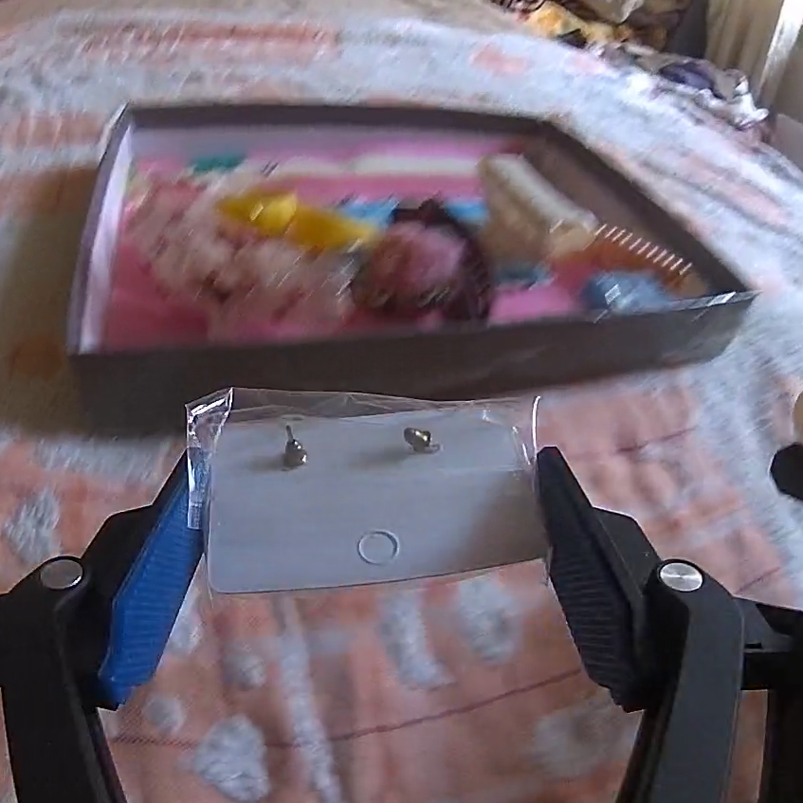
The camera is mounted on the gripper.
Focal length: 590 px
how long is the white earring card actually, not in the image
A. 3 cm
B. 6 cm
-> B
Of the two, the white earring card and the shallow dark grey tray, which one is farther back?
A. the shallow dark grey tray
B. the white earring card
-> A
